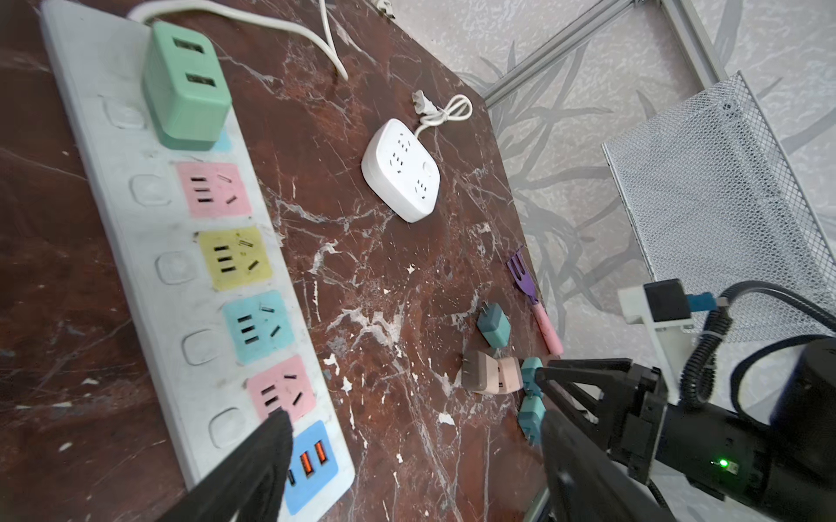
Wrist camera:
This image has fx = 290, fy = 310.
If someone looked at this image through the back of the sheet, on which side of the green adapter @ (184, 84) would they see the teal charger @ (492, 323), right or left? left
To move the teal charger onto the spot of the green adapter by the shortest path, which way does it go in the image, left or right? left
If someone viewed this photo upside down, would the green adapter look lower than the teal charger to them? yes
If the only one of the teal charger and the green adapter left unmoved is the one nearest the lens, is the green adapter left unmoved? yes
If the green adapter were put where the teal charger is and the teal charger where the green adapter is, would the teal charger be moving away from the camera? no
